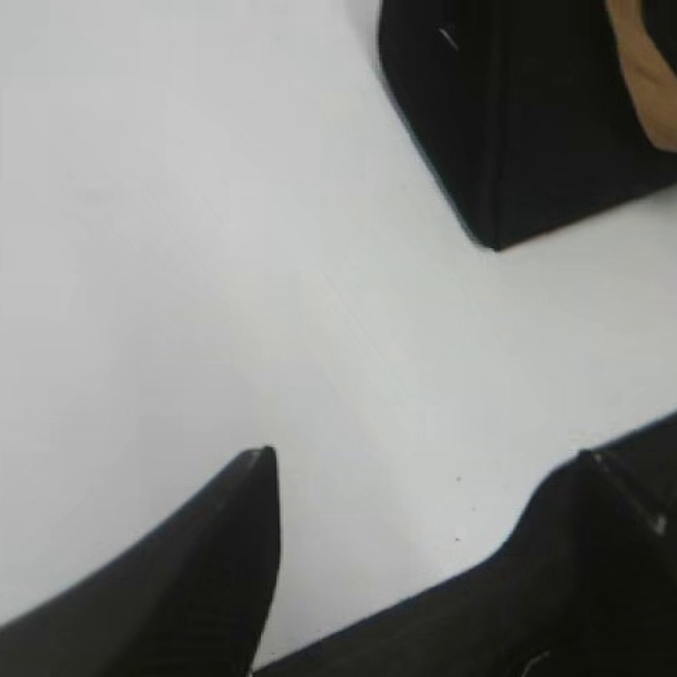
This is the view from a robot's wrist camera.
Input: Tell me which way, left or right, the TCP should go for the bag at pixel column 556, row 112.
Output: Right.
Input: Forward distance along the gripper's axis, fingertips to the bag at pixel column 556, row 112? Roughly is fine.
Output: About 9 inches.
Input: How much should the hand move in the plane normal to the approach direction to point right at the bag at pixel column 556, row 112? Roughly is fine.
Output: Right: 2 inches and up: 2 inches.
